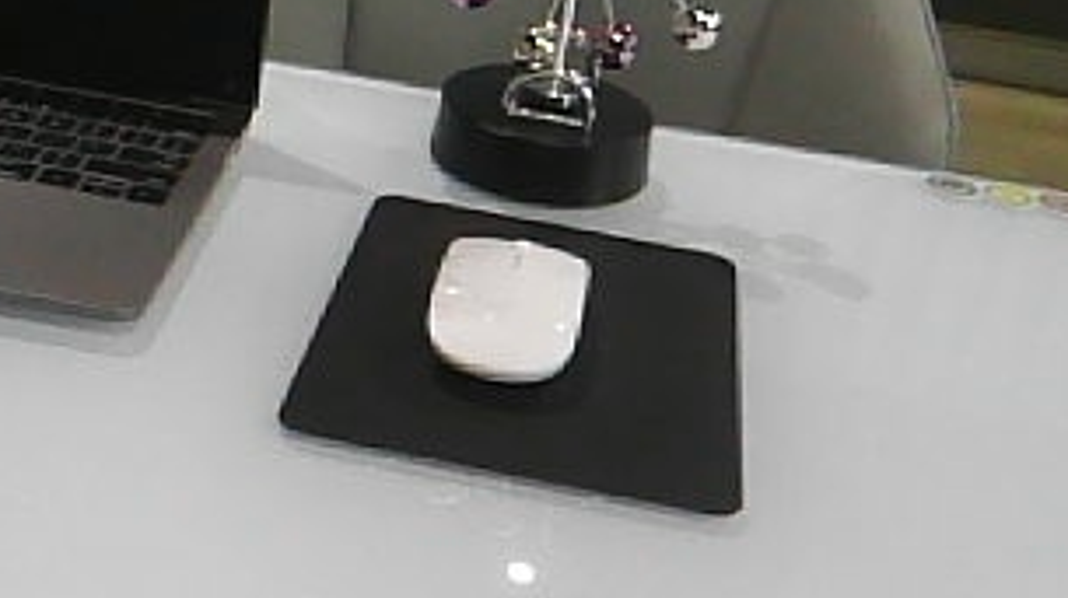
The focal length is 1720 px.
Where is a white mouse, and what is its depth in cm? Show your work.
Pixel: (509, 295)
Edges: (433, 296), (578, 323)
Size in the image = sqrt((578 - 433)**2 + (323 - 296)**2) = 147 px
True size ~ 5.5 cm
Distance = focal length * true size / size in the image = 1720 * 5.5 / 147 = 64.4 cm
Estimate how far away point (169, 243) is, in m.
0.69
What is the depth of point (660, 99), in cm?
104.3
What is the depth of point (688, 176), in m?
0.85
